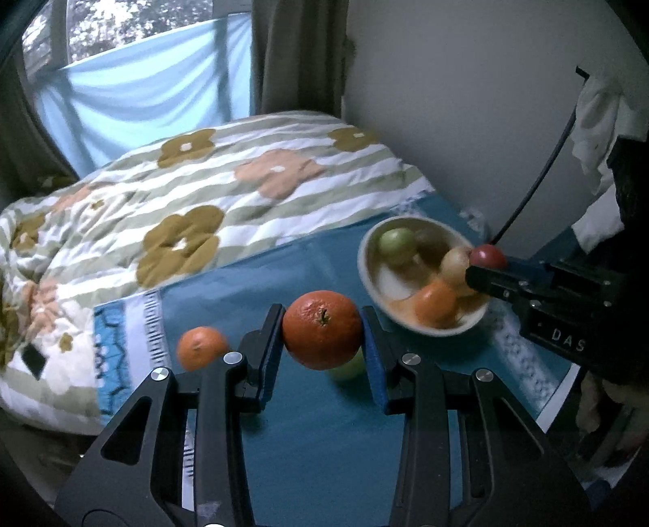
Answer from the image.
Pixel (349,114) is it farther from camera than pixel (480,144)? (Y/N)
Y
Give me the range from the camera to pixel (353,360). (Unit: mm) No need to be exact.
223 mm
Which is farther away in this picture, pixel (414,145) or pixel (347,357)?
pixel (414,145)
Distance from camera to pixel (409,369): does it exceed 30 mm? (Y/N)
Y
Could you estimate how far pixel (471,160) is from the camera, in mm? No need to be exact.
795 mm
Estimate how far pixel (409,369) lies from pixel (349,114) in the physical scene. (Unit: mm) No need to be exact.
1521 mm
